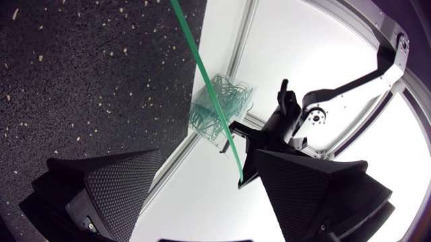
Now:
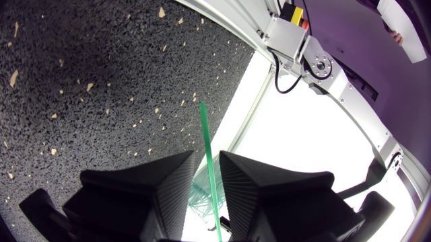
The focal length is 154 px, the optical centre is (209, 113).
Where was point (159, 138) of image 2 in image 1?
[131, 37]
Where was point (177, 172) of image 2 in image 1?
on the gripper
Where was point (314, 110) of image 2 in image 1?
[306, 21]
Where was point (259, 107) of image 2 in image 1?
[248, 24]
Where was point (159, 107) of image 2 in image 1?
[122, 6]
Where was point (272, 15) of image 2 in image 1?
out of view
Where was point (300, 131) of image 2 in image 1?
[295, 43]
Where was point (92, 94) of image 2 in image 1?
[66, 4]
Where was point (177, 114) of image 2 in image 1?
[143, 13]
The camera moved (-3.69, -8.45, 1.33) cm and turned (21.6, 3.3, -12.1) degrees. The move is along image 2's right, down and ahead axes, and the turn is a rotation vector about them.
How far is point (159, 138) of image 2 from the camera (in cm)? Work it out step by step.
In image 1: (131, 37)
Lens distortion: too large to triangulate
Depth by eye ≈ 17.6 cm
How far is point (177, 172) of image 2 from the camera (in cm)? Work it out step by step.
In image 1: it moves with the camera, so can't triangulate
Depth by eye ≈ 6.8 cm
